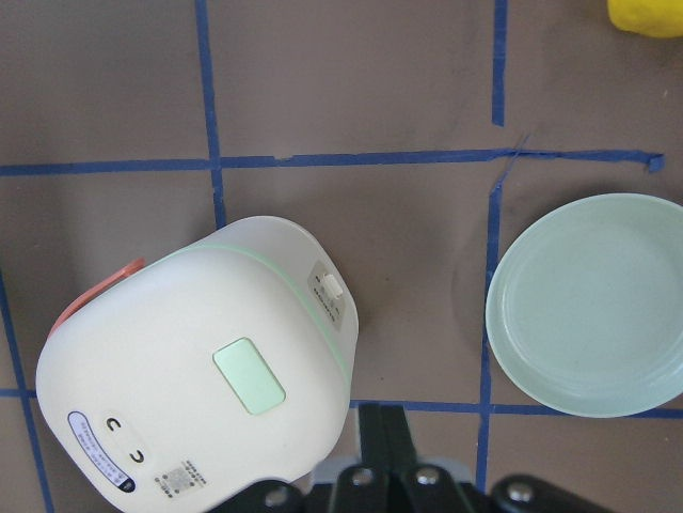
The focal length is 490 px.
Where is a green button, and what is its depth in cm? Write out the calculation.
Pixel: (240, 362)
Edge pixels: (229, 346), (270, 408)
Apparent size = sqrt((270 - 229)**2 + (408 - 346)**2) = 74 px
Actual size ~ 4.4 cm
Distance from the camera = focal length * actual size / apparent size = 490 * 4.4 / 74 = 29.1 cm
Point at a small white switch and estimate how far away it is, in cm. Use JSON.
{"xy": [333, 289], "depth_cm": 37.8}
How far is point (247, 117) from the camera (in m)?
0.43
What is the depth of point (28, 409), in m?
0.54
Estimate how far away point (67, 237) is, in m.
0.48
